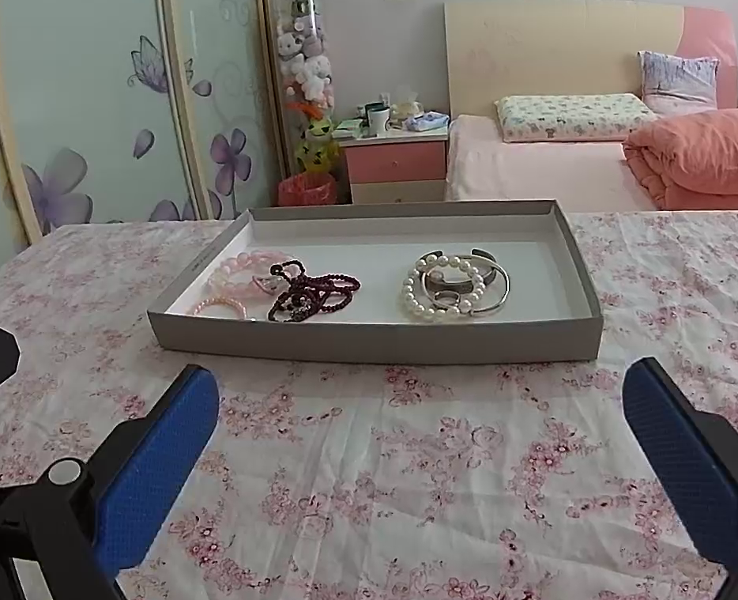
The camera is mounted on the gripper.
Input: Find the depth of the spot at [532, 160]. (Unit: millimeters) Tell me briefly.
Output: Maybe 1562 millimetres.
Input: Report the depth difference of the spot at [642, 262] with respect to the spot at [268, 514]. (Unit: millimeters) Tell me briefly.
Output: 153 millimetres behind.
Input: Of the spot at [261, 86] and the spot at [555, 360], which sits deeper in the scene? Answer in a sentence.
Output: The spot at [261, 86] is further away.
